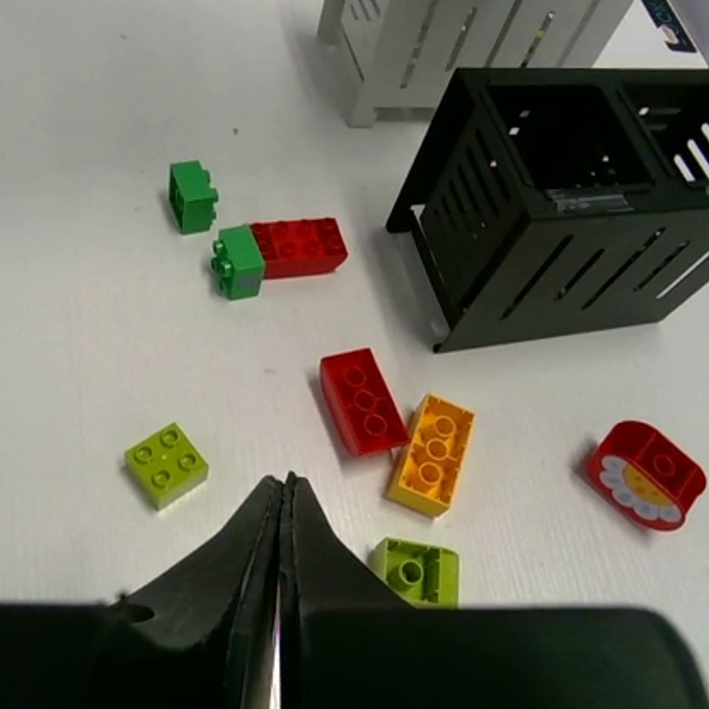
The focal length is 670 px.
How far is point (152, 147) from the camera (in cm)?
46.2
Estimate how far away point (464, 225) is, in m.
0.40
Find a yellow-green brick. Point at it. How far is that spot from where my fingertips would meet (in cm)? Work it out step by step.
Where the fingertips would meet: pixel (284, 493), depth: about 14.9 cm
Yellow-green brick: pixel (166, 464), depth: about 34.5 cm
Ahead = object depth - fingertip depth = 34.5 - 14.9 = 19.6 cm
Right of the fingertips: about -6.9 cm
Down from the fingertips: about 0.7 cm
Total distance = sqrt(ahead^2 + right^2 + down^2) = sqrt(19.6^2 + (-6.9)^2 + 0.7^2) = 20.8 cm
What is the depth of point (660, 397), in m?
0.46
